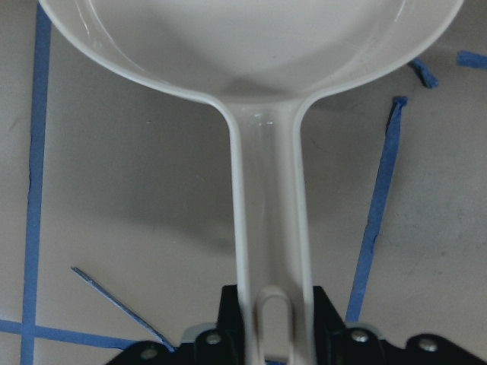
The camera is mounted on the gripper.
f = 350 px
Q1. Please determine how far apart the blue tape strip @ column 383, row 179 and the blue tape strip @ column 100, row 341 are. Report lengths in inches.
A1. 9.3 inches

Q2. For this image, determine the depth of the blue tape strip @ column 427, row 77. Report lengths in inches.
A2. 9.0 inches

